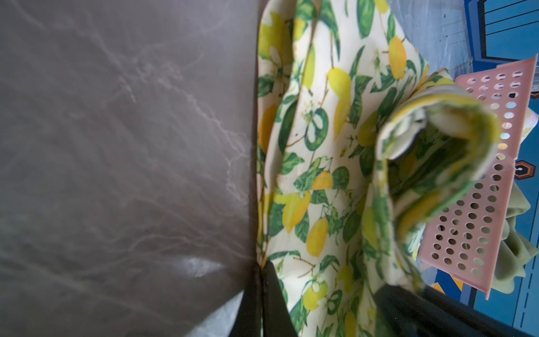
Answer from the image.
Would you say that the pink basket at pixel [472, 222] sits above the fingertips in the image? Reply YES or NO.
YES.
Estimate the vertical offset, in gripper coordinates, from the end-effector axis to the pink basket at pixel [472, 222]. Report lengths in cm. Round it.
down by 11
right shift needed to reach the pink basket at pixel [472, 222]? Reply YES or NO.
YES.
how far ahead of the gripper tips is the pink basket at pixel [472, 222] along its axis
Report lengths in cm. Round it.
15
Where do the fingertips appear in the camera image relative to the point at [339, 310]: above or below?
Above.
